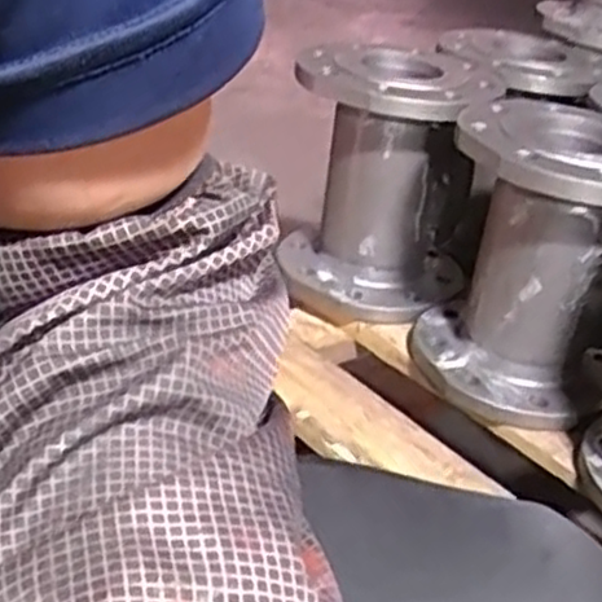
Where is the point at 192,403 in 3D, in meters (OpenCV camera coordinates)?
(-0.030, 0.029, 0.250)

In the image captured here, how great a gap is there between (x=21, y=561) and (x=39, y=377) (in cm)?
6.3

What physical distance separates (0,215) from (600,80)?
2.378 ft

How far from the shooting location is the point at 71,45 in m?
0.210

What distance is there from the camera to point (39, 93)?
21.6 cm

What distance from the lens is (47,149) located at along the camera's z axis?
0.757 ft

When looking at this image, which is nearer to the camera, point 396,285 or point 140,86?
point 140,86

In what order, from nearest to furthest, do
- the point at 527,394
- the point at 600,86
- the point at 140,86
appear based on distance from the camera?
the point at 140,86 < the point at 527,394 < the point at 600,86

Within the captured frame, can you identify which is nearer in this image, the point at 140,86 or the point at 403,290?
the point at 140,86

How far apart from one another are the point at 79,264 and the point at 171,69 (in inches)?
2.84

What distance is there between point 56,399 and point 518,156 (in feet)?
1.585

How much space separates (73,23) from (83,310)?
3.22 inches

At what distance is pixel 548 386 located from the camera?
29.27 inches

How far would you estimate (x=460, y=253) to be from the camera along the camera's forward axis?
91.5cm

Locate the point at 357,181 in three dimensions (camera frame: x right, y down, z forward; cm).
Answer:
(5.4, -11.2, 84.7)

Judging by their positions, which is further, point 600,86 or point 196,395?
point 600,86

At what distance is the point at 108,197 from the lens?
25.0 centimetres

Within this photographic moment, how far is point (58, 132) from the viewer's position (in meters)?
0.228

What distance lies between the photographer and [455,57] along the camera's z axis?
0.867m

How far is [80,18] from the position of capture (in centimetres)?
20.7

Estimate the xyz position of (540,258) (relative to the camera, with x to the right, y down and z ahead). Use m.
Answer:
(0.189, -0.034, 0.697)

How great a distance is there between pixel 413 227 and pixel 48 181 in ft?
2.145

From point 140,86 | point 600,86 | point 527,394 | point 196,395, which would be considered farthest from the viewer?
point 600,86
